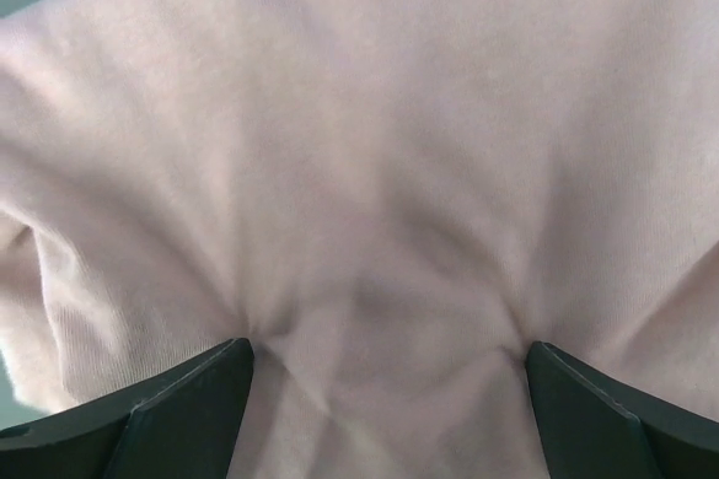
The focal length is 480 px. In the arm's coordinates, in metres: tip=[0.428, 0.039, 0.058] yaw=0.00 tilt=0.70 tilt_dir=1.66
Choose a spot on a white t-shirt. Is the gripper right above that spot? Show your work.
White t-shirt: pixel (400, 190)
Going straight down, the gripper lands at: (386, 352)
Gap right in the image ≈ 0.003 m
Gap up in the image ≈ 0.049 m
Image right, in the arm's axes = (cos(yaw), sin(yaw)) = (cos(0.00), sin(0.00)) = (1.000, 0.000)
Image up, in the arm's axes = (-sin(yaw), cos(yaw)) = (0.000, 1.000)
Move = gap right * image right + gap up * image up = 0.003 * (1.000, 0.000) + 0.049 * (0.000, 1.000) = (0.003, 0.049) m
Target = tip + move = (0.428, 0.039) + (0.003, 0.049) = (0.431, 0.088) m
Distance to move = sqrt(0.003^2 + 0.049^2) = 0.049 m
Lined up (within 0.02 m)? 0.049 >= 0.02, so no
